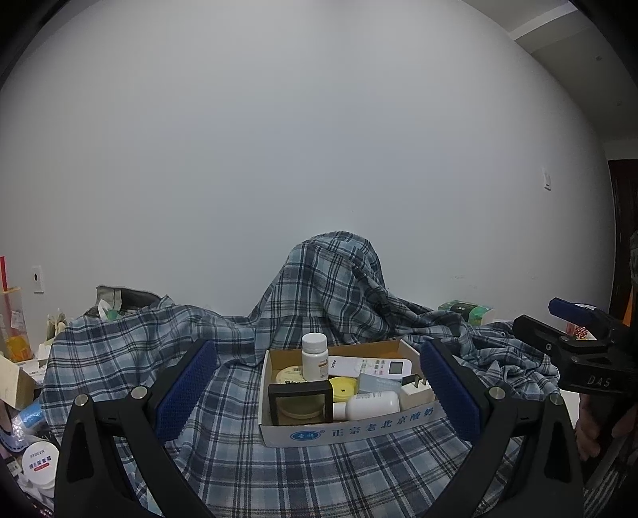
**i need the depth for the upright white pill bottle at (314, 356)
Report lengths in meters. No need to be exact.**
0.28 meters

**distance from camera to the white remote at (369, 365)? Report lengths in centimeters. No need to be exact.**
36 centimeters

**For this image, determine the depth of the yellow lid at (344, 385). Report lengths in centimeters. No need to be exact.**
32 centimeters

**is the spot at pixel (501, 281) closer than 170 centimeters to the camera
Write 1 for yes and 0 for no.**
1

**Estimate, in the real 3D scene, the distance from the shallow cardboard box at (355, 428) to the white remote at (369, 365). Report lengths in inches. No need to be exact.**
6 inches

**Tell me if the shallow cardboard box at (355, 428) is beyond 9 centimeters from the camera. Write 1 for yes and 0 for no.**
1

